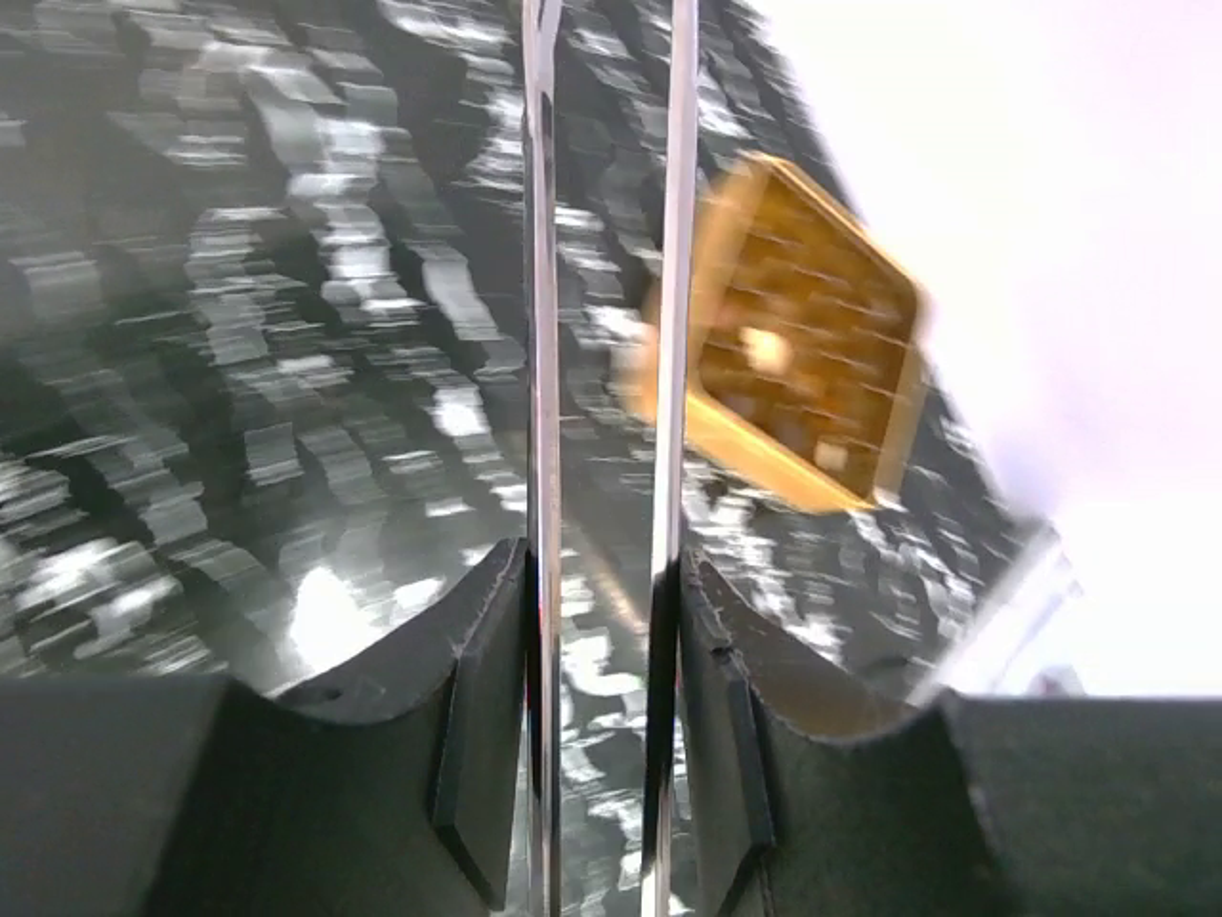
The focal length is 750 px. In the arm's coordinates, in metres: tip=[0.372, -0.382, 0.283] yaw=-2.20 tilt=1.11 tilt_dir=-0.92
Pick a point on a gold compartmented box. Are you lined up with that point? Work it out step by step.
Gold compartmented box: at (804, 362)
Where the gripper would land if lowered vertically: (341, 577)
Offset right in the image ≈ 0.287 m
Offset up in the image ≈ 0.151 m
Image right, in the arm's axes = (cos(yaw), sin(yaw)) = (cos(-2.20), sin(-2.20)) = (-0.589, -0.808)
Image up, in the arm's axes = (-sin(yaw), cos(yaw)) = (0.808, -0.589)
Move = offset right × image right + offset up × image up = 0.287 × (-0.589, -0.808) + 0.151 × (0.808, -0.589) = (-0.047, -0.321) m
New position = tip + move = (0.372, -0.382) + (-0.047, -0.321) = (0.325, -0.703) m
Distance to move = √((-0.047)² + (-0.321)²) = 0.324 m
Lined up (within 0.02 m)? 0.324 ≥ 0.02, so no
